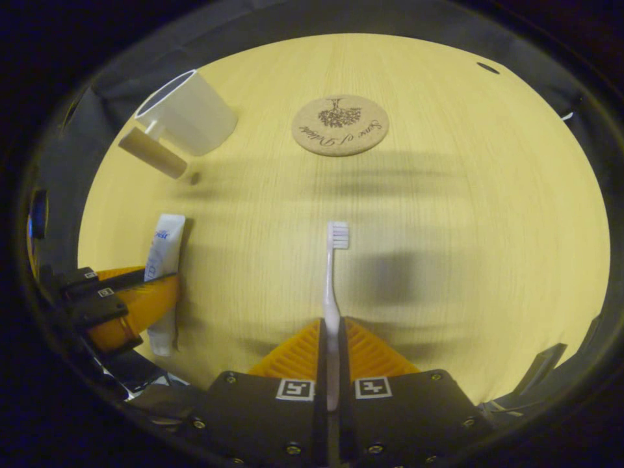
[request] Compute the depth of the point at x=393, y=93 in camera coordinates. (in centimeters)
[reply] around 17.6 cm
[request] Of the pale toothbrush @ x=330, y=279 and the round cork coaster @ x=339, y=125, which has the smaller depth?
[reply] the pale toothbrush
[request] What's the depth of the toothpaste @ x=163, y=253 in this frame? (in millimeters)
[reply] around 166 mm
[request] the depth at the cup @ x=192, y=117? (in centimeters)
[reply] around 15.2 cm
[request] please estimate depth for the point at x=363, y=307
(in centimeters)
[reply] around 14.5 cm
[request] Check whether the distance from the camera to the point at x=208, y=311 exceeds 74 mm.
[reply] yes
